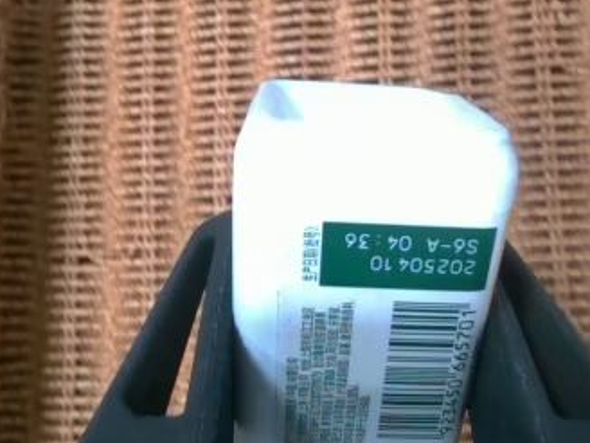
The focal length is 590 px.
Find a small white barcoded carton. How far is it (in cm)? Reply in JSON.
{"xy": [373, 182], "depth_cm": 8.9}
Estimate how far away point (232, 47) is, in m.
0.221
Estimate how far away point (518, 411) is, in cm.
9.0
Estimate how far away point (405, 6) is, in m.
0.215
